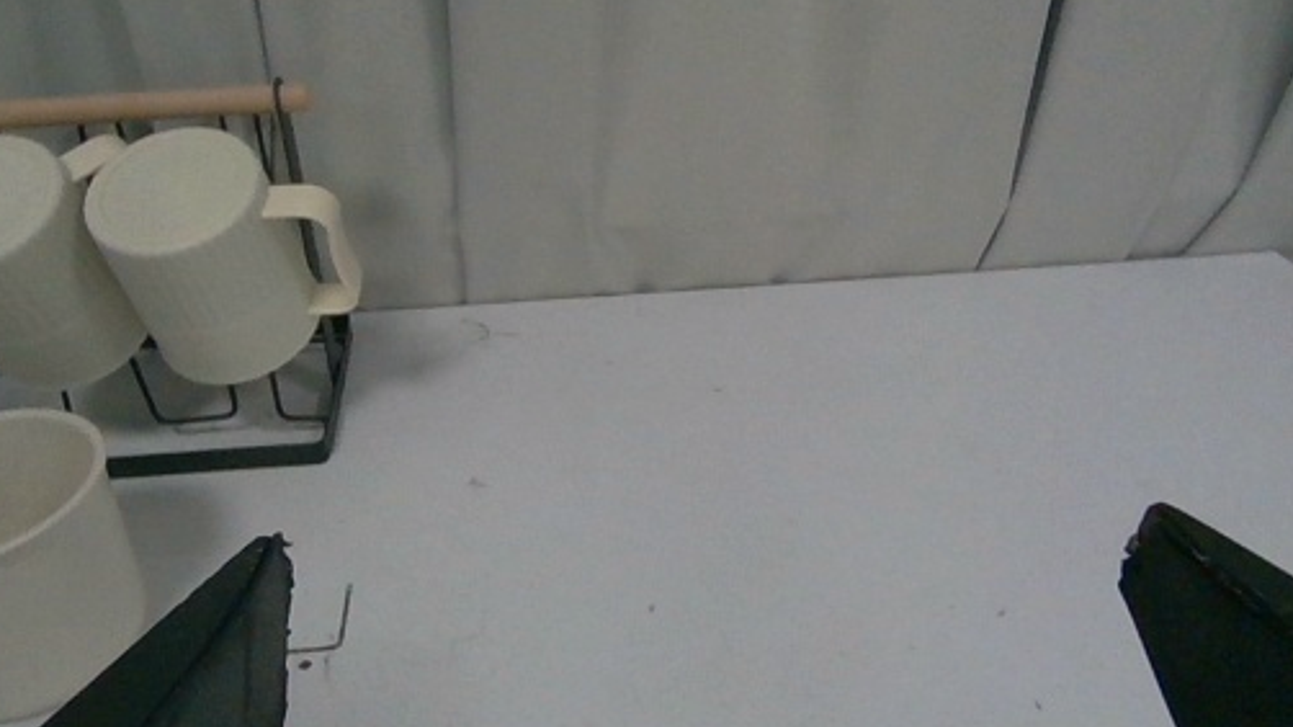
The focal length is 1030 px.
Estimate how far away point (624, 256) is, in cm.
64.6
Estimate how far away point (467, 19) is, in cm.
53.3
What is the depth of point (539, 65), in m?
0.56
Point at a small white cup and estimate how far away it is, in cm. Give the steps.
Location: (184, 215)
Endpoints: (162, 132), (294, 353)
Size in pixels = sqrt((294 - 162)^2 + (353 - 132)^2) = 257 px
Actual size: about 11.7 cm
Depth = focal length * actual size / size in pixels = 1030 * 11.7 / 257 = 46.9 cm
